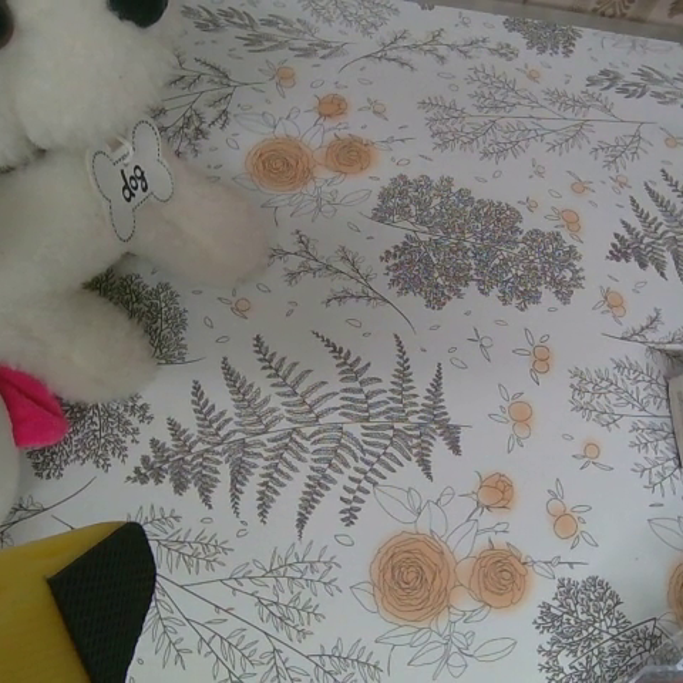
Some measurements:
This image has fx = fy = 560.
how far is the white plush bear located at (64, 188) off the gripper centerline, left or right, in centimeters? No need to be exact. Probably 12 centimeters left.
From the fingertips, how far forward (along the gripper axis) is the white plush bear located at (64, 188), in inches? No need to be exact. The white plush bear located at (64, 188) is 5 inches ahead.
